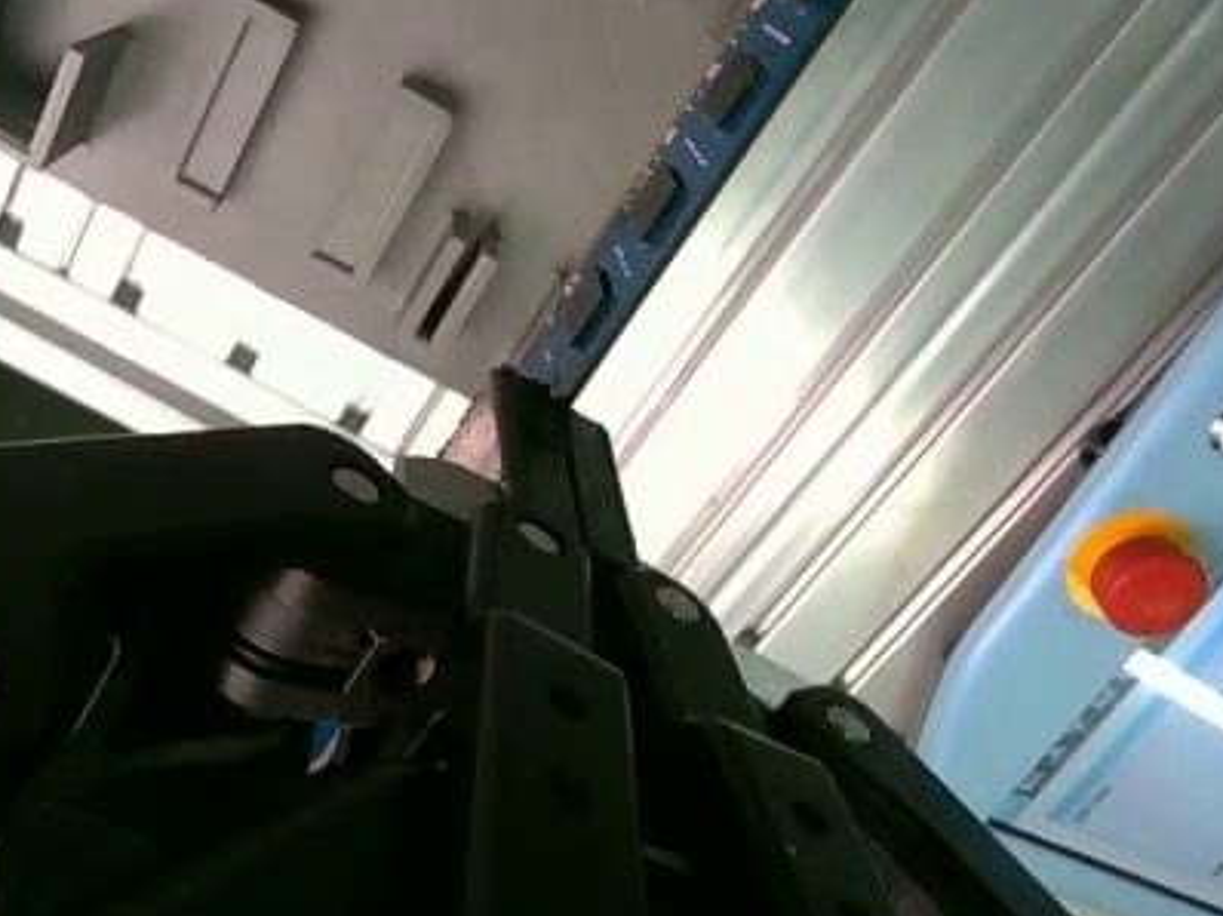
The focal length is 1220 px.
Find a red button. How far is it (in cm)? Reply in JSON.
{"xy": [1150, 585], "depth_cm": 34.9}
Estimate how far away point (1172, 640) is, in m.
0.382
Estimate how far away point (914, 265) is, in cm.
36.0
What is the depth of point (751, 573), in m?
0.414
